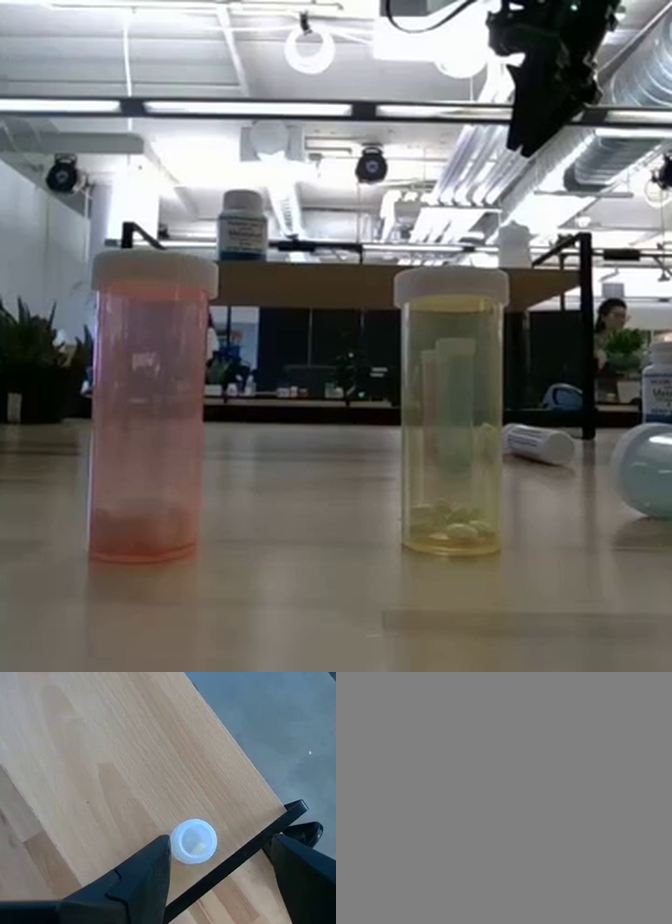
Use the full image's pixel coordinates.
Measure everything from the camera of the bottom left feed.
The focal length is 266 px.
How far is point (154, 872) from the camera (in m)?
0.078
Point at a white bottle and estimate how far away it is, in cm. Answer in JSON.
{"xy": [194, 841], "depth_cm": 18.2}
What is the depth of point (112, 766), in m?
0.250
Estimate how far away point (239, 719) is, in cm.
143.3
